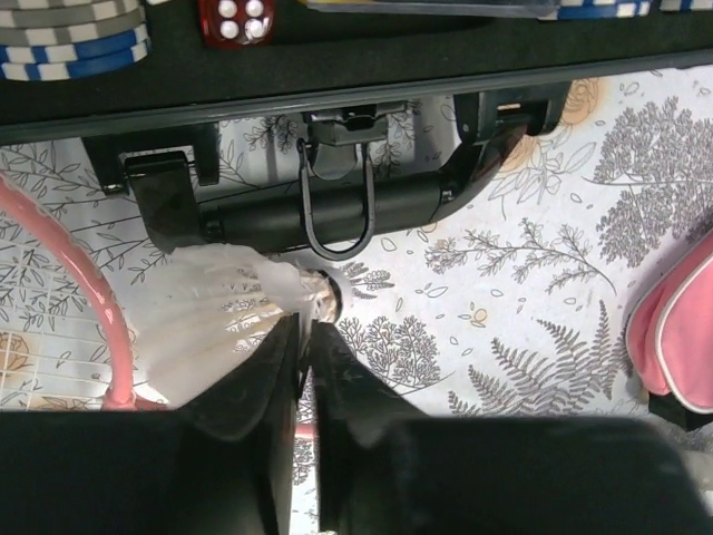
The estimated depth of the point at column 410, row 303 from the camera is 23.8 cm.
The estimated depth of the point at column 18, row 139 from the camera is 11.1 cm.
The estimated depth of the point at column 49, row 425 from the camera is 3.1 cm.
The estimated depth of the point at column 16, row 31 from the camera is 9.7 cm.
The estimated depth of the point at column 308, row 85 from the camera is 13.4 cm.
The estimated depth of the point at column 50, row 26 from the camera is 9.8 cm.
